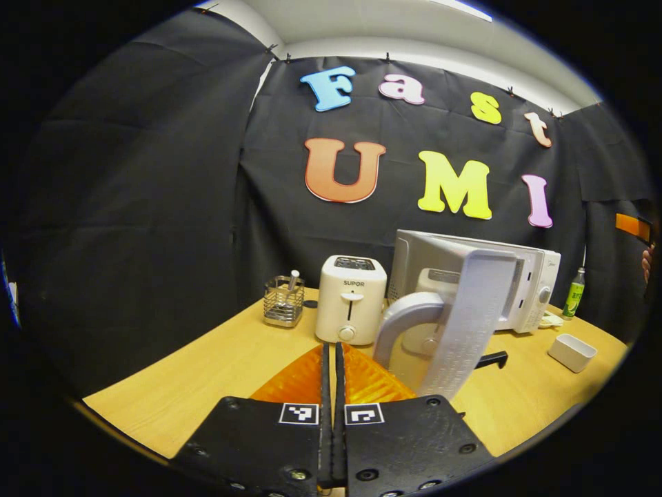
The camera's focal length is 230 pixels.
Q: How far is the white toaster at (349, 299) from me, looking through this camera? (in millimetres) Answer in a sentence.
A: The white toaster at (349, 299) is at a depth of 343 mm.
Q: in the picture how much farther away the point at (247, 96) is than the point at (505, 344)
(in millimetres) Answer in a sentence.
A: Compared with the point at (505, 344), the point at (247, 96) is farther from the lens by 335 mm.
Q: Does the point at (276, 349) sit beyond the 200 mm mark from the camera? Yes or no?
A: yes
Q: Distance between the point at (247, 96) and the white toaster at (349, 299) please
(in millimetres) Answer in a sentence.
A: The Euclidean distance from the point at (247, 96) to the white toaster at (349, 299) measures 945 mm.
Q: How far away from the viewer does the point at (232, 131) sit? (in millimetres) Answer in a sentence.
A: Relative to the camera, the point at (232, 131) sits at a depth of 663 mm.
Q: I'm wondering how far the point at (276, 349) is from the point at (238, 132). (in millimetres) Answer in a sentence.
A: The vector from the point at (238, 132) to the point at (276, 349) has a length of 828 mm.
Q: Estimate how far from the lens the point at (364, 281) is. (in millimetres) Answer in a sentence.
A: Relative to the camera, the point at (364, 281) sits at a depth of 352 mm.
